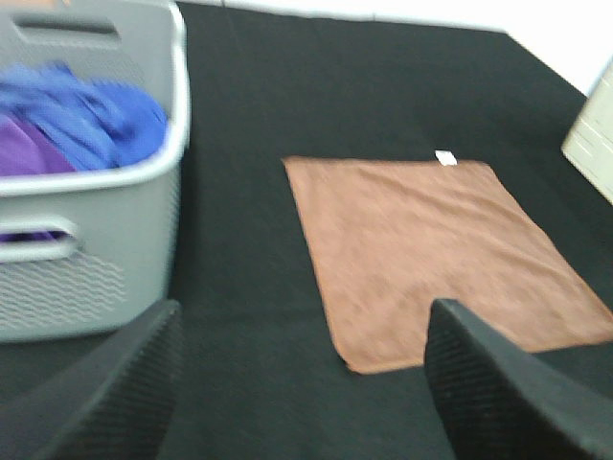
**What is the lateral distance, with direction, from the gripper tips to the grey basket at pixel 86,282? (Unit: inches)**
Left: 6.3 inches

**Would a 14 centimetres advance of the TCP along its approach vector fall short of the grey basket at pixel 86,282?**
Yes

